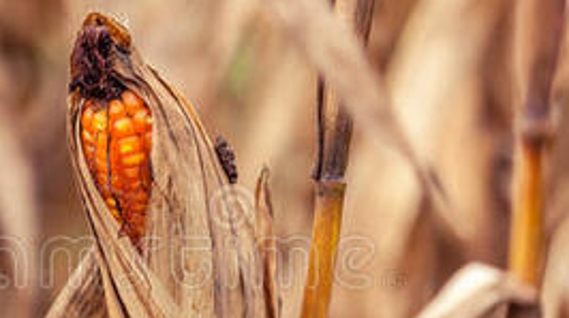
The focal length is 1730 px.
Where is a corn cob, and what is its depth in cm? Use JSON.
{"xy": [112, 129], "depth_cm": 71.3}
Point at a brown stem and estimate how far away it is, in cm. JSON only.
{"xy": [330, 105], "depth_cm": 71.5}
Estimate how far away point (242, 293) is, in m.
0.722
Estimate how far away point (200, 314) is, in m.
0.712
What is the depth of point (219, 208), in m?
0.720
